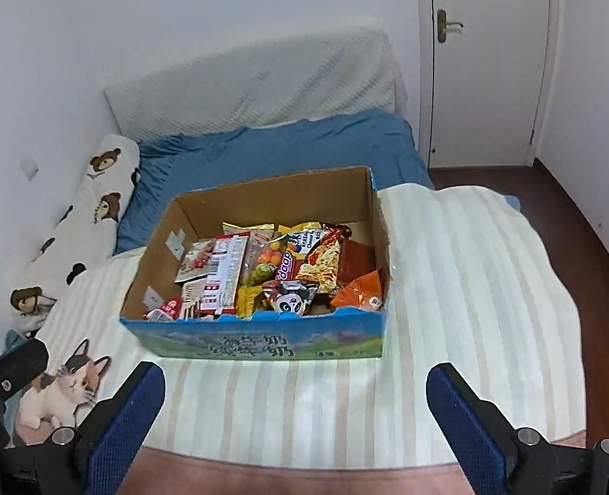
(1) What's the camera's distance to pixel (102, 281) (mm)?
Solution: 599 mm
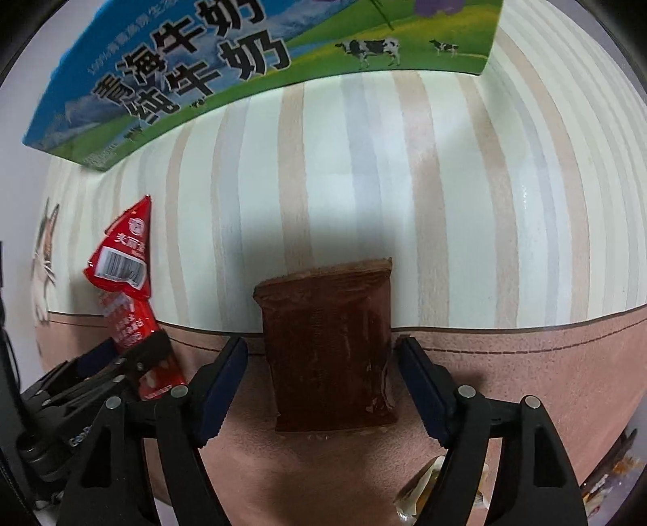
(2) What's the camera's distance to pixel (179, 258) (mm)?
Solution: 129 mm
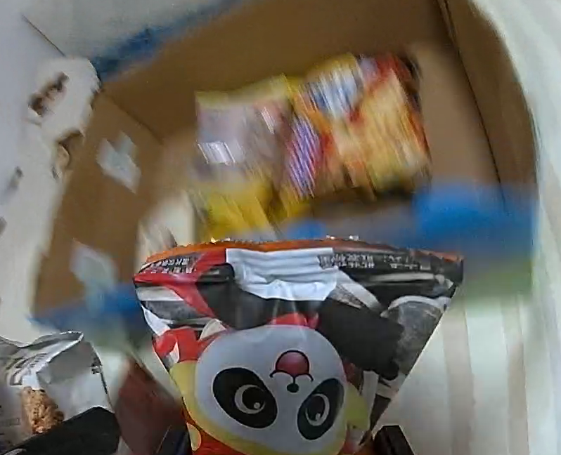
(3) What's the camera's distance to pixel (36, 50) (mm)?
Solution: 1612 mm
